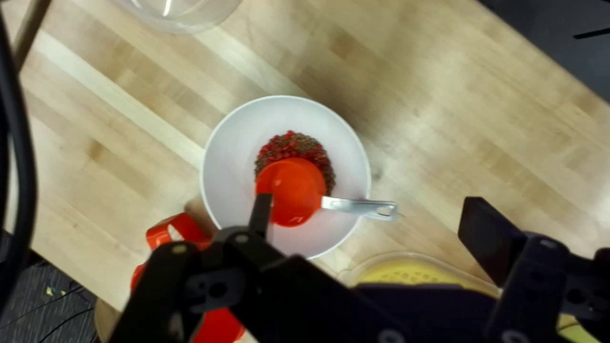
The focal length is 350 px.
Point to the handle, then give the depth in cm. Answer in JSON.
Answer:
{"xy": [362, 207], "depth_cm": 34.4}

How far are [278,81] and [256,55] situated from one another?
39 mm

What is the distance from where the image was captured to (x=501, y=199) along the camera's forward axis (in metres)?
0.40

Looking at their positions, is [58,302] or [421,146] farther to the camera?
[58,302]

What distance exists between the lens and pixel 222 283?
11.1cm

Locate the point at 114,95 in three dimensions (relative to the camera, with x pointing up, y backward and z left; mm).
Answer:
(94, -433, 237)

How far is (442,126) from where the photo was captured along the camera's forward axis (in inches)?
15.48

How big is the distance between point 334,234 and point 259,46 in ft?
0.75

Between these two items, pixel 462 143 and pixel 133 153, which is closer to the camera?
pixel 462 143

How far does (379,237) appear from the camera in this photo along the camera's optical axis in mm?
436

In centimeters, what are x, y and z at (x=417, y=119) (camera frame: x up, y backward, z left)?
(5.9, -39.5, -12.6)

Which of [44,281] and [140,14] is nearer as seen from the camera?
[140,14]

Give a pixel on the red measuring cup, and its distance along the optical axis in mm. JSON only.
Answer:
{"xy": [295, 187], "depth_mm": 376}

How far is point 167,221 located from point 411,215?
288mm

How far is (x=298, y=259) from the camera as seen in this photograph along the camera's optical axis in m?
0.10

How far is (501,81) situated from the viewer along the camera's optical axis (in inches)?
14.72

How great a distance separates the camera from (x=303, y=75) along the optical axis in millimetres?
400

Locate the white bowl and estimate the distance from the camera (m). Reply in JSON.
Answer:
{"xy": [231, 147], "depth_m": 0.378}

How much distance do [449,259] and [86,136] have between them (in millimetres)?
485

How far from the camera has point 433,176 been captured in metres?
0.41
